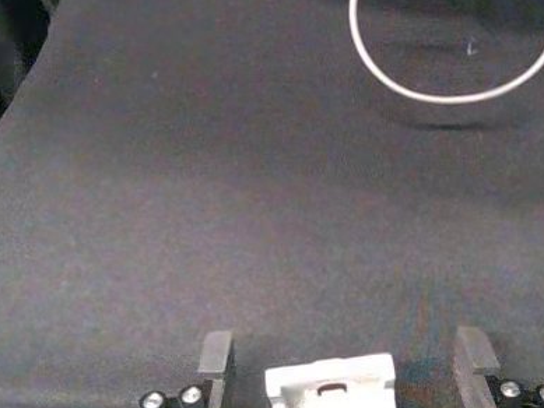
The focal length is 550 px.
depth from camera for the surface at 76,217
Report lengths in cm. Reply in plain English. The surface at 76,217 sits about 24.5 centimeters away.
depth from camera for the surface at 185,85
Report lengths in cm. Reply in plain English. The surface at 185,85 sits about 28.0 centimeters away.
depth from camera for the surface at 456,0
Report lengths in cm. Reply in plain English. The surface at 456,0 sits about 28.8 centimeters away.
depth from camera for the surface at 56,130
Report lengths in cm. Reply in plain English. The surface at 56,130 sits about 27.4 centimeters away.
